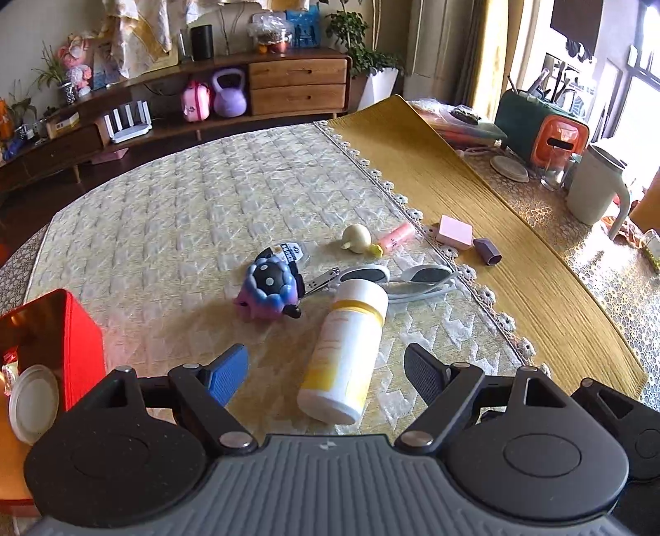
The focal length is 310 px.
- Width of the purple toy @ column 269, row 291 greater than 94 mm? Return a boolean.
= false
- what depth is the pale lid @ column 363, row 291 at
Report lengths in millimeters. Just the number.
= 233
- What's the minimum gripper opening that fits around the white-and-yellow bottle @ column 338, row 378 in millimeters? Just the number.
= 42
